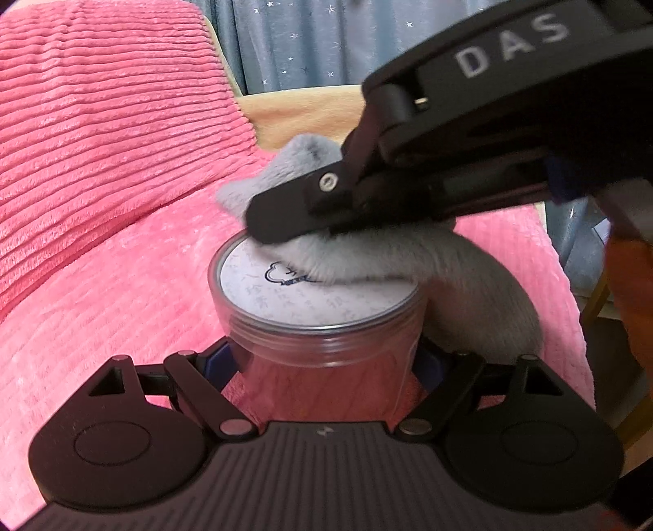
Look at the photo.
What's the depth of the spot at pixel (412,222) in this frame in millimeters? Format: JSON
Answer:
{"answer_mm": 108}
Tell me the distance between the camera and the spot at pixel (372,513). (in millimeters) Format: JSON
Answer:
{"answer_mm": 38}
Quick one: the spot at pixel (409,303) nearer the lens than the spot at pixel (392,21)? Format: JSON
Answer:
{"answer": true}
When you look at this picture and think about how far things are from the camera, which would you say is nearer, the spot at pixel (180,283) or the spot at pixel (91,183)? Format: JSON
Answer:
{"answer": "spot at pixel (180,283)"}
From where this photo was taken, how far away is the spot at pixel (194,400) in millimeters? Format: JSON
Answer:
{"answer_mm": 69}
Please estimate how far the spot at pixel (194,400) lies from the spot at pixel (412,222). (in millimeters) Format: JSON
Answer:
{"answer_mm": 92}
